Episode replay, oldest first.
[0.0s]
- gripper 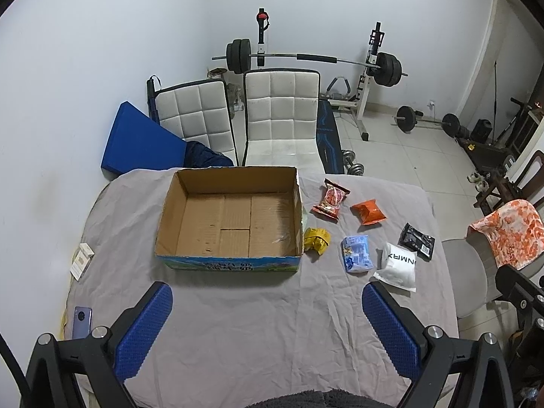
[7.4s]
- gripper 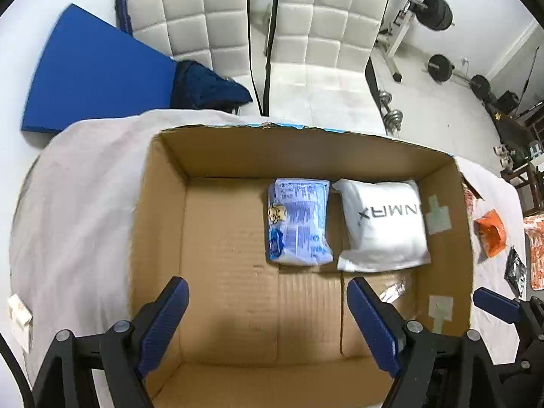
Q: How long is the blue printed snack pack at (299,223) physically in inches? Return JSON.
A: {"answer_in": 3.7}
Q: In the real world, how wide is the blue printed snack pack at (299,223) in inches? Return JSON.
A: {"answer_in": 2.6}
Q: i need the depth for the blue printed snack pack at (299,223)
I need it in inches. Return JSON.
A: {"answer_in": 9.5}
